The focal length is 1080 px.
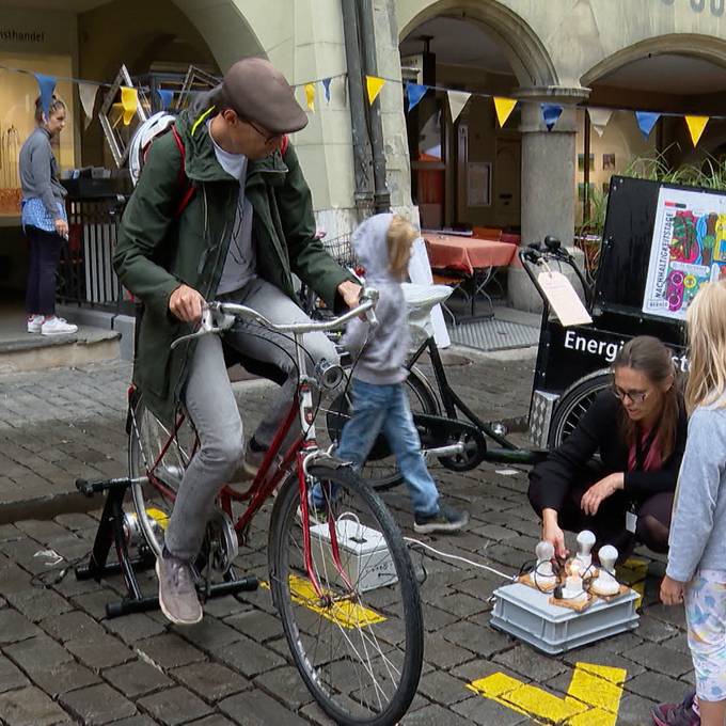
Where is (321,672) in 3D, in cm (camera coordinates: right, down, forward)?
(-12, 94, 328)

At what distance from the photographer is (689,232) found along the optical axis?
17.2 feet

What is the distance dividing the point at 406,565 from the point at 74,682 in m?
1.28

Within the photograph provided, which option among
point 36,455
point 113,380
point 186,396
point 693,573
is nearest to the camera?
point 693,573

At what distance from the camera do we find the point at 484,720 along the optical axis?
3164 mm

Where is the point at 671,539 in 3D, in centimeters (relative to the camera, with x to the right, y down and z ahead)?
(81, 46, 283)

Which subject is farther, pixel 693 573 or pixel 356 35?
pixel 356 35

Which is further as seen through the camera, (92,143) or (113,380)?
(92,143)

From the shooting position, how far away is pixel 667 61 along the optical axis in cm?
1606

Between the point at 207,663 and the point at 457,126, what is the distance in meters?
13.6

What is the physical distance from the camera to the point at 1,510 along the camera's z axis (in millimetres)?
5023

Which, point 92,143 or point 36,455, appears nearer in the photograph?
point 36,455

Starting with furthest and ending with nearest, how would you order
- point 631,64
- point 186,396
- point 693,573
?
point 631,64 > point 186,396 > point 693,573

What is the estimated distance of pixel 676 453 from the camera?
407 cm

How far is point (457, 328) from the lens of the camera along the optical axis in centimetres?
1106

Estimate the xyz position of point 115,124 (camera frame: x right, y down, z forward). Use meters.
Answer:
(-2.35, -2.27, 10.28)

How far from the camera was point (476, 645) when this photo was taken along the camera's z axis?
3686mm

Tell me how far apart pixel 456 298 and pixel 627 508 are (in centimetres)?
876

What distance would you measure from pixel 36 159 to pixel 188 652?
589cm

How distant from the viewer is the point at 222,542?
3.65 metres

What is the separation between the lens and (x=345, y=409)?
5027mm

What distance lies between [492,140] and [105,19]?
6.69 meters

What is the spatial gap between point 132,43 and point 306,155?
4.10m
